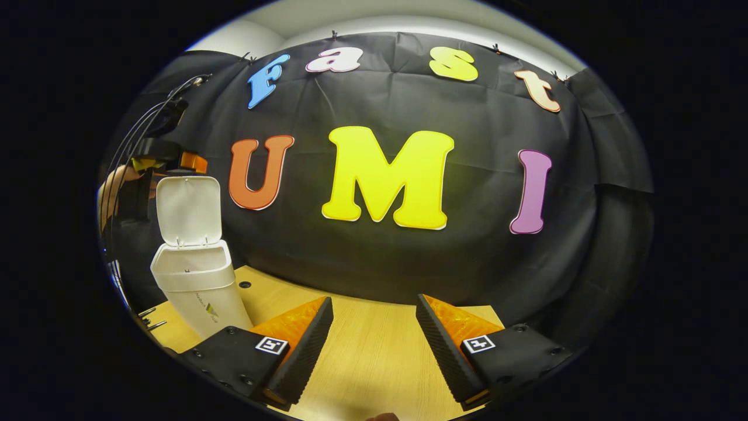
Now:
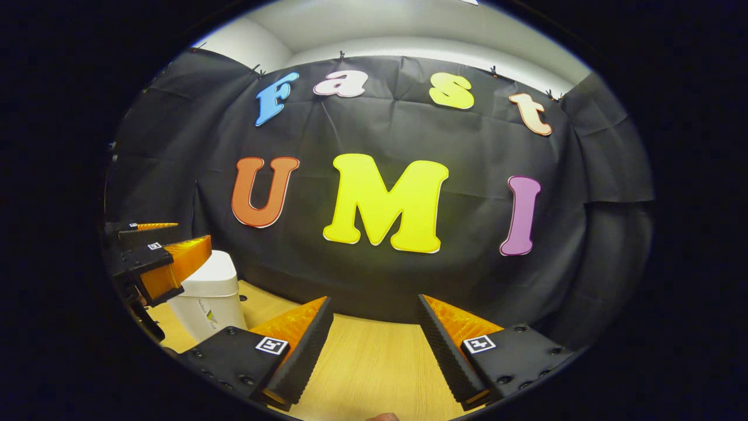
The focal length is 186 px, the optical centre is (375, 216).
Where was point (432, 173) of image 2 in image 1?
[436, 144]
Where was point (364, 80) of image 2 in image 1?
[359, 55]
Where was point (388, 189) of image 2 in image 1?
[389, 162]
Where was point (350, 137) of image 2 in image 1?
[346, 111]
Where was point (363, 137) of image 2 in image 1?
[360, 110]
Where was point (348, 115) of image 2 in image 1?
[343, 89]
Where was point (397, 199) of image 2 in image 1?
[399, 171]
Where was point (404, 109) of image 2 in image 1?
[403, 81]
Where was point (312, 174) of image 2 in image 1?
[308, 150]
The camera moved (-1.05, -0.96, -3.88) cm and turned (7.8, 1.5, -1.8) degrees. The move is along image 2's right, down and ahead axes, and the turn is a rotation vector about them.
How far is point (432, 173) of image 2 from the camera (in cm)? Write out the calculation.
In image 1: (436, 144)
Lens distortion: too large to triangulate
Depth by eye ~ 57.7 cm
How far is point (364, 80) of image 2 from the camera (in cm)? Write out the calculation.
In image 1: (359, 55)
Lens distortion: too large to triangulate
Depth by eye ~ 67.3 cm
